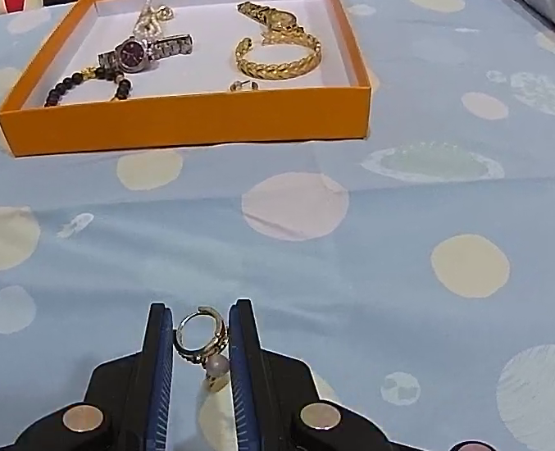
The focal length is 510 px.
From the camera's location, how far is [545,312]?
0.614 ft

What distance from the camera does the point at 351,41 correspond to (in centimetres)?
29.2

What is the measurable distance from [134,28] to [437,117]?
0.780ft

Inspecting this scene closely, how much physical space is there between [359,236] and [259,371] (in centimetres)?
13.6

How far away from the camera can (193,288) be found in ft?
0.671

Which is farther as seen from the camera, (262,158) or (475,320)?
(262,158)

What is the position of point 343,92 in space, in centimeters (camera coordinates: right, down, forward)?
(3.4, -6.6, 24.7)

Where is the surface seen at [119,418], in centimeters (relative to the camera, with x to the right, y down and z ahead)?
(-2.5, 3.3, 7.8)

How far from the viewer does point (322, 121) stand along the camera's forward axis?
0.259 m

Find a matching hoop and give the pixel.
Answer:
(202, 339)

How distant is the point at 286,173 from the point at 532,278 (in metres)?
0.127

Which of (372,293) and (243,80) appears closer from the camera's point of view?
(372,293)

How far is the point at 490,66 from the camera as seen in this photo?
1.038ft

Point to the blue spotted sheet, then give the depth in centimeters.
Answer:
[364,268], 20.9 centimeters

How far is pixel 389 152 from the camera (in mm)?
259

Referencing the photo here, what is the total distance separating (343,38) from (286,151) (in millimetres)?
106

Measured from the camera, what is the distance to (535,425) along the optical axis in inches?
6.14

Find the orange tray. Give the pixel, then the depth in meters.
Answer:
(184, 129), 0.260 meters

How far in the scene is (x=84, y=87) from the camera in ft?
1.052

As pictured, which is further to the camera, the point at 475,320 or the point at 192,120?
the point at 192,120
